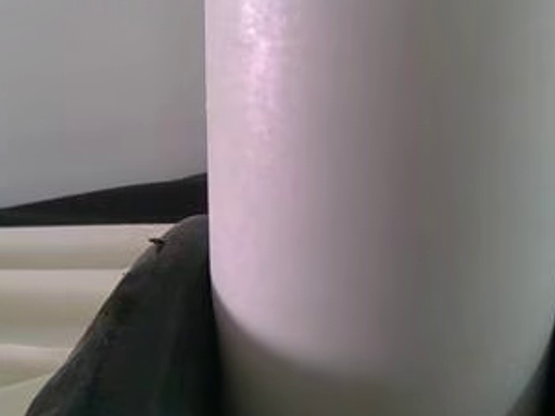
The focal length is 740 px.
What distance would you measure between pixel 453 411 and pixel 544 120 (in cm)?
2.6

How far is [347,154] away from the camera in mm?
61

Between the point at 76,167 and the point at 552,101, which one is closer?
the point at 552,101

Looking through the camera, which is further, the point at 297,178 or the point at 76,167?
the point at 76,167

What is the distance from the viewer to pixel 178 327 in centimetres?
6.8

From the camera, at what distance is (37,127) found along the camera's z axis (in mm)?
579

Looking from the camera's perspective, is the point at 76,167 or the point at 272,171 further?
the point at 76,167

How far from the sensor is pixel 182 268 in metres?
0.076

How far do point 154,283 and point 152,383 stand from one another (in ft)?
0.045

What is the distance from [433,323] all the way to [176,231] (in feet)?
0.110

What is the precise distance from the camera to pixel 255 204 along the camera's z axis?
6.6cm

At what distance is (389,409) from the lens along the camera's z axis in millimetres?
65

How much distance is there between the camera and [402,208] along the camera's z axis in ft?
0.198

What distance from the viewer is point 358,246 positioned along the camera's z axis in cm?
6.2

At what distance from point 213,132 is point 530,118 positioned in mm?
29

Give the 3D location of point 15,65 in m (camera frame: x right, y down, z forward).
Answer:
(-0.199, -0.109, 0.563)

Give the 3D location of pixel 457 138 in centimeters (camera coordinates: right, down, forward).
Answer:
(1.5, -0.6, 5.9)

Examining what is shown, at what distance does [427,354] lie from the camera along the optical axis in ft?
0.206

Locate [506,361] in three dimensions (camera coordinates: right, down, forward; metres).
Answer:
(0.020, 0.014, 0.065)
